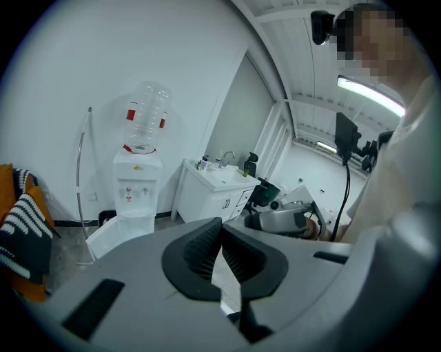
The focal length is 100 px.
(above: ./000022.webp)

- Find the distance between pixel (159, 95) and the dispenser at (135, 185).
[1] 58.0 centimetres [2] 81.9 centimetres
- 1
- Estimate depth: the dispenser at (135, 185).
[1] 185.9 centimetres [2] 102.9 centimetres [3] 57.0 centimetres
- 3
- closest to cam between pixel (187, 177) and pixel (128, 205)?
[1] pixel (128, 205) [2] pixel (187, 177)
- 1
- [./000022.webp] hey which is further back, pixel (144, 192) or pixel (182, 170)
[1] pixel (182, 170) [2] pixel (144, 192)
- 1
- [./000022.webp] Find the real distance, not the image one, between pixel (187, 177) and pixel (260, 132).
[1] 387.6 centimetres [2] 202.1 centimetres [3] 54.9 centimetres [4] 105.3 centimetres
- 2
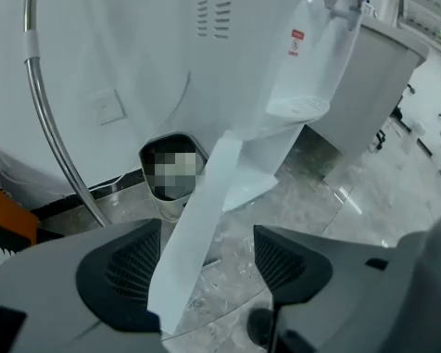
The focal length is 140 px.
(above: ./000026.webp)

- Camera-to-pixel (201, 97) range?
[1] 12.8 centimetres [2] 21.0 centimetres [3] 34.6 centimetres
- 3
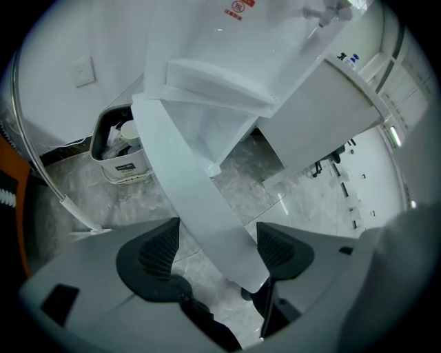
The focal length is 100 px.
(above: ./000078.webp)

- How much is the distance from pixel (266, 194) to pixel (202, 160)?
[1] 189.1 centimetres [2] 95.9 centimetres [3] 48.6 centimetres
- 3
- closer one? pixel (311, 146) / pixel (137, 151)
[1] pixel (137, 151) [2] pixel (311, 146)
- 1
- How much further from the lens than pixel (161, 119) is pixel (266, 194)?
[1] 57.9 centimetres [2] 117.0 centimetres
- 1
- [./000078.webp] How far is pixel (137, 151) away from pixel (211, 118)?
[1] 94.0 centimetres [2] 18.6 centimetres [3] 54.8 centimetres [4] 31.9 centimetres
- 4
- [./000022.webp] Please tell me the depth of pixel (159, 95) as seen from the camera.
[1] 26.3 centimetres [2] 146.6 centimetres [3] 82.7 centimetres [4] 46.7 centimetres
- 4
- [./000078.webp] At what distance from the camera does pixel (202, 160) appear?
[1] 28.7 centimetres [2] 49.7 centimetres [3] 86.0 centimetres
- 2
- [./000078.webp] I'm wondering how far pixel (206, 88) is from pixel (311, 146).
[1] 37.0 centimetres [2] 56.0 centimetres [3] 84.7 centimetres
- 2
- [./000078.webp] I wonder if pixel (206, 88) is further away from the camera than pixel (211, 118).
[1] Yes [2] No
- 2
